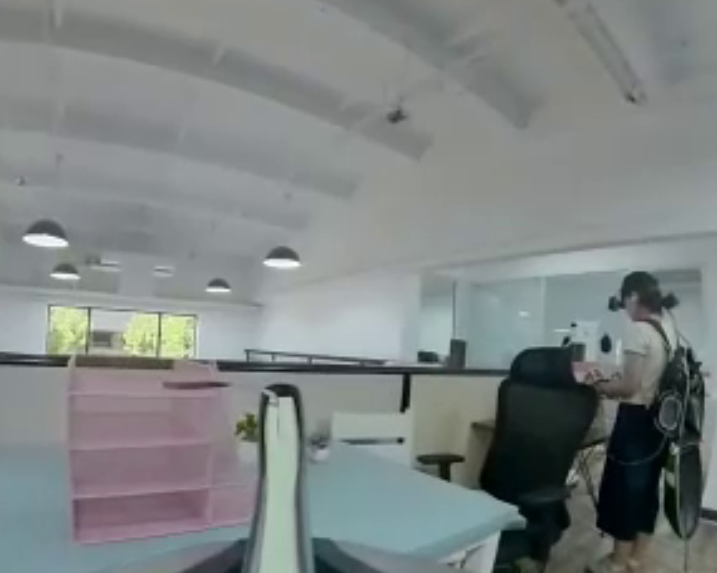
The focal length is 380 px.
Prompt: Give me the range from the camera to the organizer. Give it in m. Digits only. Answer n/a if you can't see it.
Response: 0.51

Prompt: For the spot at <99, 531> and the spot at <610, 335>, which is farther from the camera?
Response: spot at <610, 335>

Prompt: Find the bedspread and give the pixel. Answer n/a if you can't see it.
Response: n/a

